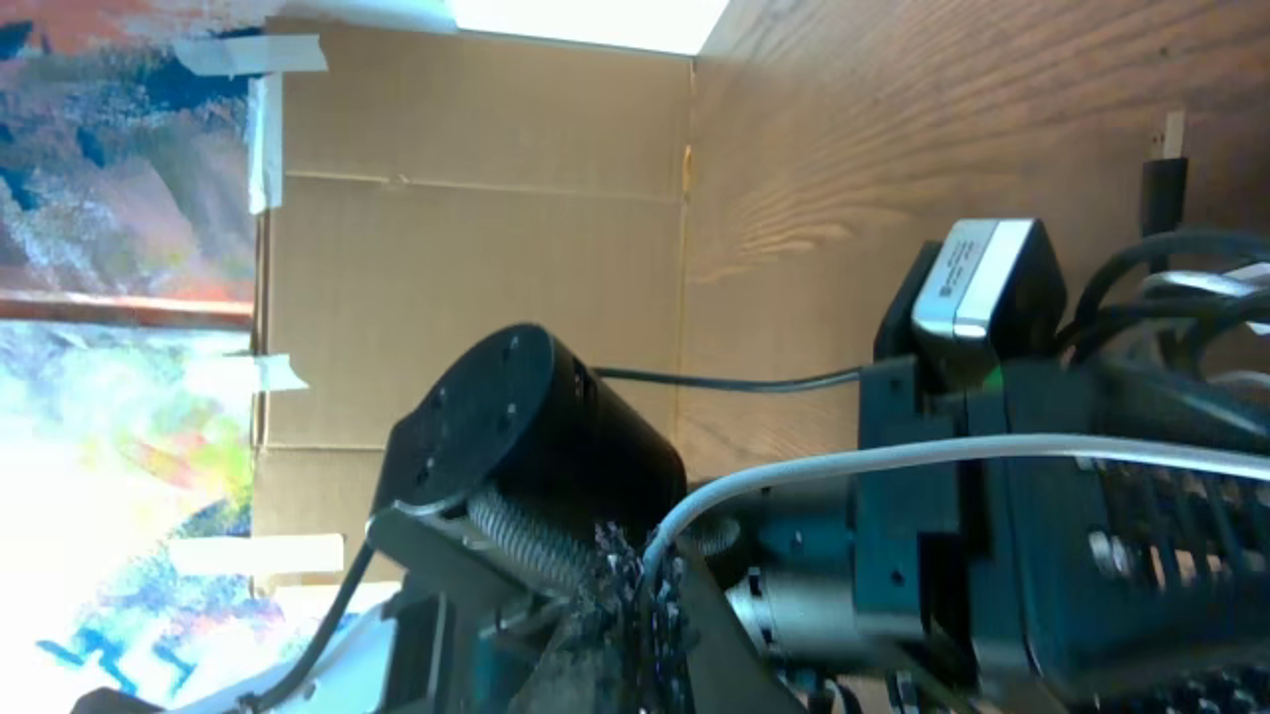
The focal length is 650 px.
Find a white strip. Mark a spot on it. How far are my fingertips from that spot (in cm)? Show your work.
Where the fingertips would meet: pixel (627, 590), depth ≈ 9.5 cm
White strip: pixel (262, 52), depth ≈ 86.5 cm
Forward = object depth − fingertip depth = 86.5 − 9.5 = 77.0 cm
Right of the fingertips ≈ -49.6 cm
Down from the fingertips ≈ -44.4 cm
Total distance = √(forward² + right² + down²) = √(77.0² + (-49.6)² + (-44.4)²) = 101.8 cm
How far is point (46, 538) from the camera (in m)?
0.845
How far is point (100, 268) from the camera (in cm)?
84.6
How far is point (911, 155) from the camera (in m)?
0.390
